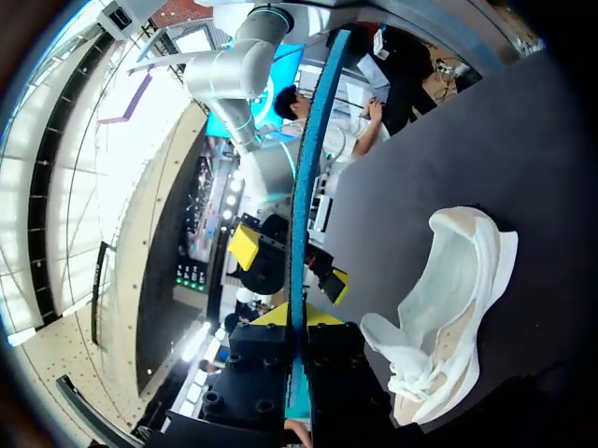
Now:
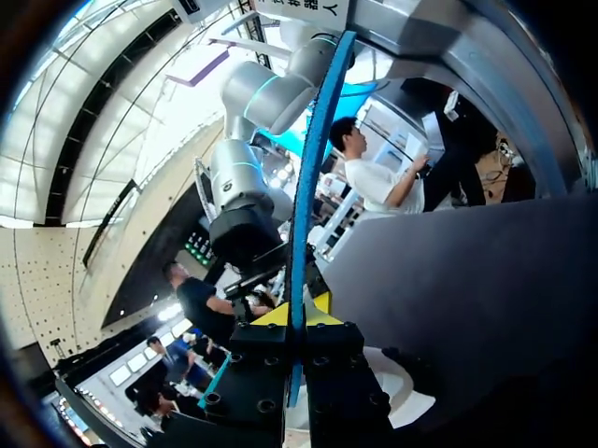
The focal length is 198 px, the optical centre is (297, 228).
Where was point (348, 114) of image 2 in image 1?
[287, 84]
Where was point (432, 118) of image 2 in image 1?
[367, 60]
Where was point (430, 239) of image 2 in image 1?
[422, 142]
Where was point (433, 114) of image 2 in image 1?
[367, 56]
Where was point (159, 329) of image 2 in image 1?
[189, 369]
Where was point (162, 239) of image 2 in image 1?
[153, 284]
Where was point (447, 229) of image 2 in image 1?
[432, 127]
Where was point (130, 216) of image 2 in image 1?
[115, 277]
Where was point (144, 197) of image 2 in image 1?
[120, 253]
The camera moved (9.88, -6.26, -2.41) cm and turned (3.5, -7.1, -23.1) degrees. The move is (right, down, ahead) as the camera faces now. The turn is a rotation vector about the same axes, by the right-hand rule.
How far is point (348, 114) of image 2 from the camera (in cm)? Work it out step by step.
In image 1: (287, 84)
Lens distortion: too large to triangulate
Depth ≈ 132.2 cm
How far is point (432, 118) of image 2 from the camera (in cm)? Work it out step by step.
In image 1: (367, 60)
Lens distortion: too large to triangulate
Depth ≈ 83.6 cm
